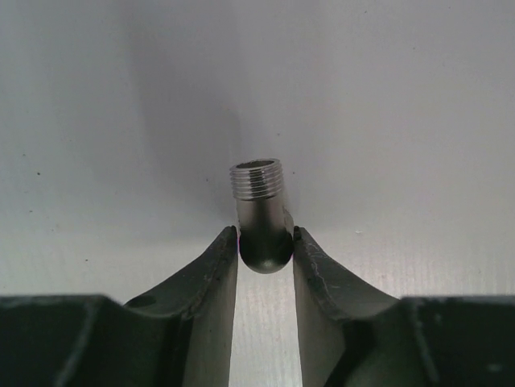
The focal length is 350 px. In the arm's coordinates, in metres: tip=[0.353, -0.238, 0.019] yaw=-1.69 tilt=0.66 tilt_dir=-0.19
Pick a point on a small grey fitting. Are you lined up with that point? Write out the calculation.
Small grey fitting: at (265, 222)
Going straight down, the gripper lands at: (265, 236)
Offset right in the image ~ 0.000 m
Offset up in the image ~ 0.011 m
Image right, in the arm's axes = (cos(yaw), sin(yaw)) = (cos(-1.69), sin(-1.69)) = (-0.119, -0.993)
Image up, in the arm's axes = (-sin(yaw), cos(yaw)) = (0.993, -0.119)
Move = offset right * image right + offset up * image up = 0.000 * (-0.119, -0.993) + 0.011 * (0.993, -0.119) = (0.011, -0.001) m
Target = tip + move = (0.353, -0.238) + (0.011, -0.001) = (0.364, -0.239) m
Distance to move = sqrt(0.011**2 + (-0.001)**2) = 0.011 m
Lined up (within 0.02 m)? 0.011 < 0.02, so yes
